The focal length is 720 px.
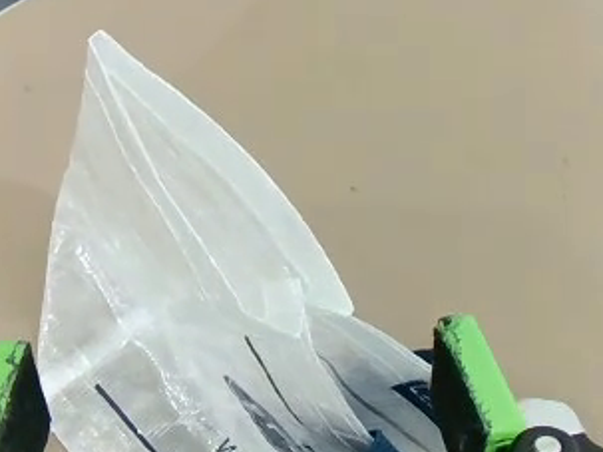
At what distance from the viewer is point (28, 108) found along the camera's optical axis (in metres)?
0.368

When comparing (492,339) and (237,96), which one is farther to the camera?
(492,339)

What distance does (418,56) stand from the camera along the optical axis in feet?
1.569

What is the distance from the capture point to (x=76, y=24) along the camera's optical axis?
1.260 feet

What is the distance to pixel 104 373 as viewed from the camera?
36.7cm

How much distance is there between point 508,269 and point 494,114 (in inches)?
4.35

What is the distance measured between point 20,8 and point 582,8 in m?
0.443

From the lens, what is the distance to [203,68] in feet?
1.356

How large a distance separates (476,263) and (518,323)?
0.180 ft

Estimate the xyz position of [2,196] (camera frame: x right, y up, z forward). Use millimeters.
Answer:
(-157, 14, 358)

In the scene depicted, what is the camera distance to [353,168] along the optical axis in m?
0.445

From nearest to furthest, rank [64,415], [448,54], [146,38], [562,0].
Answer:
[64,415], [146,38], [448,54], [562,0]

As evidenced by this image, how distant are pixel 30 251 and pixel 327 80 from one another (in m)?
0.209

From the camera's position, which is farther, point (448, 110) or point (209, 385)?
point (448, 110)

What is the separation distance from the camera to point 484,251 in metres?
0.479

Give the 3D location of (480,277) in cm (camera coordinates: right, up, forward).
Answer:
(12.0, -3.6, 47.5)

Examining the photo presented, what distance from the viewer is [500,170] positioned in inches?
19.45
